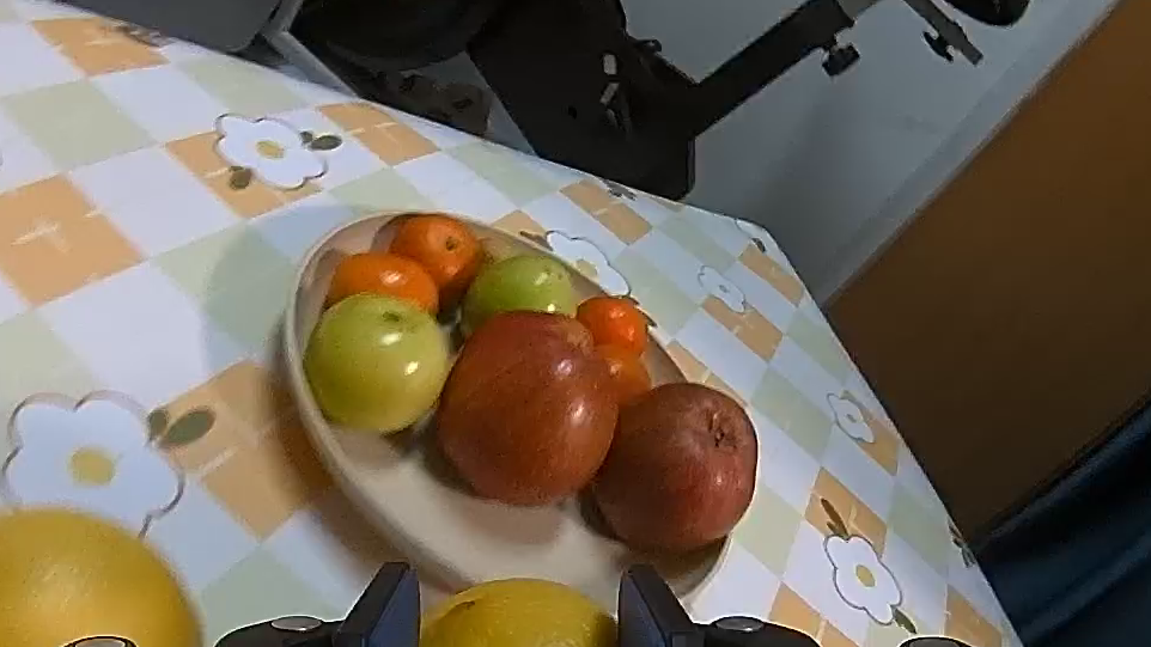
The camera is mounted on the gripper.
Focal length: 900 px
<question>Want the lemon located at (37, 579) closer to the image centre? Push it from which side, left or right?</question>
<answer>left</answer>
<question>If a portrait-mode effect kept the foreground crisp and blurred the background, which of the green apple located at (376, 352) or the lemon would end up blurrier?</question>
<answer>the green apple</answer>
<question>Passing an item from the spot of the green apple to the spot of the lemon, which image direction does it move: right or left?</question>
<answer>left</answer>
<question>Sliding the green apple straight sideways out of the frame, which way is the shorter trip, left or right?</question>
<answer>left</answer>
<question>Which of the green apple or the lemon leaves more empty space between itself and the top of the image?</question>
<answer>the lemon</answer>
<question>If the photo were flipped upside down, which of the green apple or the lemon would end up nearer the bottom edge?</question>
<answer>the green apple</answer>
